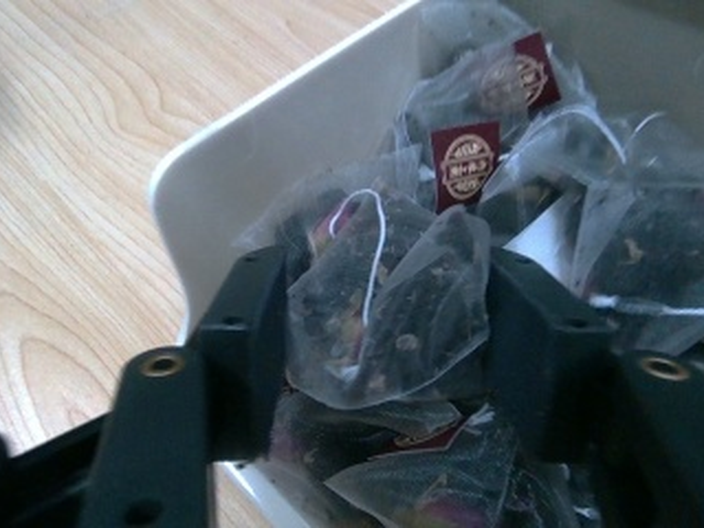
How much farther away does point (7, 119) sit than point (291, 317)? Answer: Around 16.5 cm
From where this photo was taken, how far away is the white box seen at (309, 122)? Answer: Around 10.9 cm
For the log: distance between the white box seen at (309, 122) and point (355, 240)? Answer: Around 3.0 cm
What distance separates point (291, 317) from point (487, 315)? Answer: Around 3.6 cm
